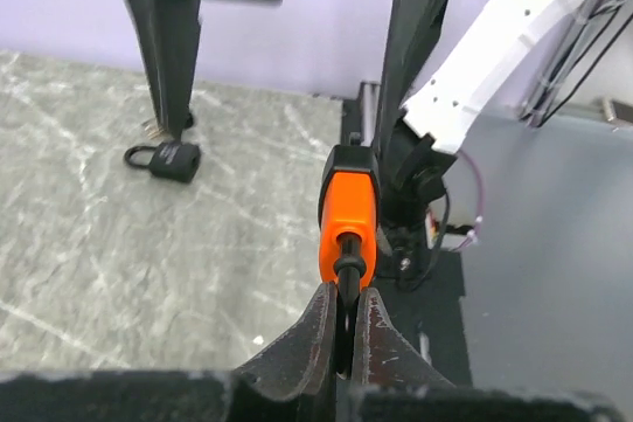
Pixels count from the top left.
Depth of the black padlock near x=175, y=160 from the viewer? ~565 millimetres
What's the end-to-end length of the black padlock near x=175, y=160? ~96 millimetres
